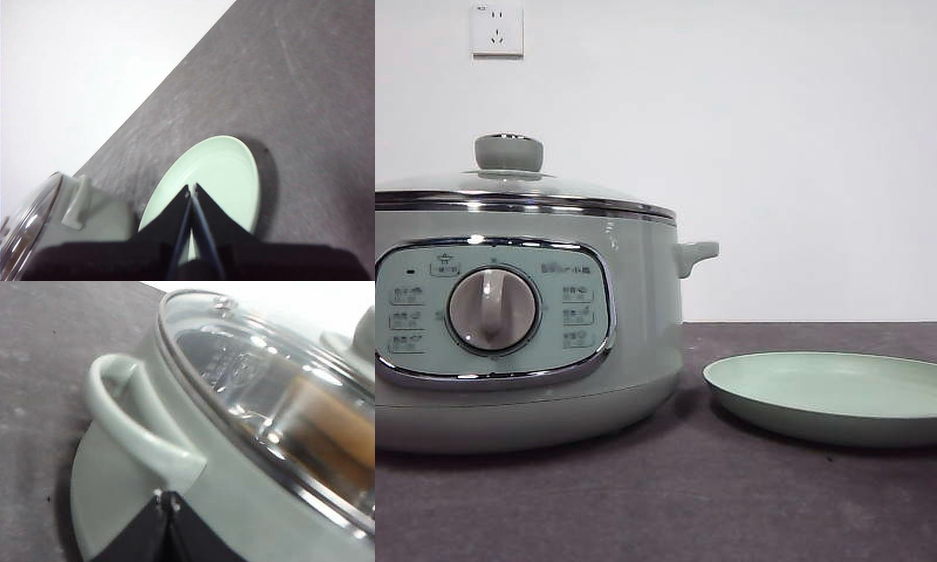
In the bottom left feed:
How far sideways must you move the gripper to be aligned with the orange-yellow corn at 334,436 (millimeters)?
right by 113
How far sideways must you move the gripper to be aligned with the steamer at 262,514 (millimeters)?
right by 37
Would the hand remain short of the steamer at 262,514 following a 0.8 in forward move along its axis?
Yes
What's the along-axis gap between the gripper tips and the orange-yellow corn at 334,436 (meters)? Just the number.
0.178
